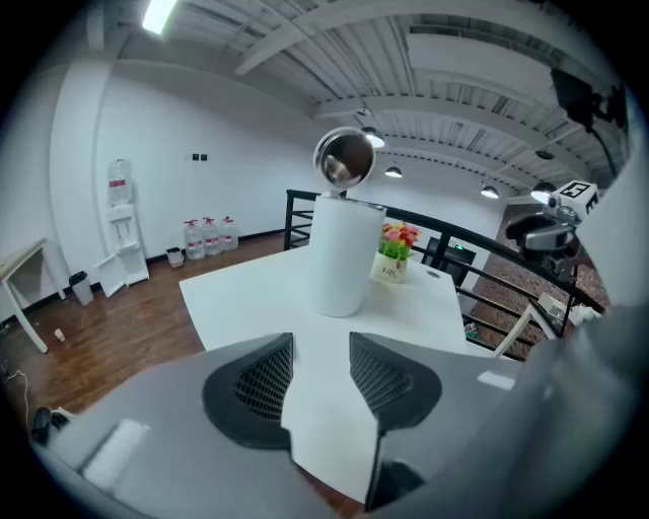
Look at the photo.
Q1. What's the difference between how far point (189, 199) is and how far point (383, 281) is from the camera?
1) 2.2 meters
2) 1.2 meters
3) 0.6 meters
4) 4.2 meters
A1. 2

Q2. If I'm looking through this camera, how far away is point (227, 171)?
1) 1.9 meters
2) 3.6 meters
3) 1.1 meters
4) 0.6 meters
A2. 1

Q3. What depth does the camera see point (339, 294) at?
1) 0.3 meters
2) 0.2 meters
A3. 1

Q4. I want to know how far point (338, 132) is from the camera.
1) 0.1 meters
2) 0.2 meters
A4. 2

